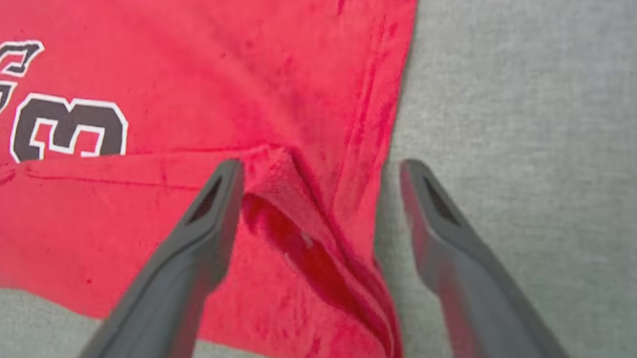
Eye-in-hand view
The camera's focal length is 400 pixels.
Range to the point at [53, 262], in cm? 20.0 cm
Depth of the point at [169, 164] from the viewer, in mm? 184 mm
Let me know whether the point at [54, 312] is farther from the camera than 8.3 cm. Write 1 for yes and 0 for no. 1
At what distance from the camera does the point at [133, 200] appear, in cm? 18.8 cm
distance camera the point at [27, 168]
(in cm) 21.2 cm
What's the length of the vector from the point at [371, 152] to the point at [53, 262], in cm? 16.9 cm
